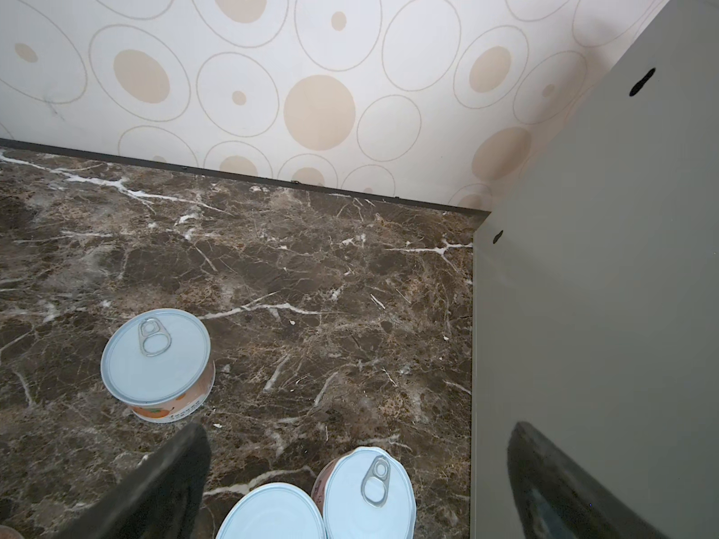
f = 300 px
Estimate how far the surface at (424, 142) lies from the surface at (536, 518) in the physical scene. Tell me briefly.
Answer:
Just about 50.3 cm.
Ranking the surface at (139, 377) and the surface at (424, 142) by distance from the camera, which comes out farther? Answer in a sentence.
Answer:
The more distant is the surface at (424, 142).
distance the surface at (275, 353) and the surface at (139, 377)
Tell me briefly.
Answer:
Close to 12.7 cm.
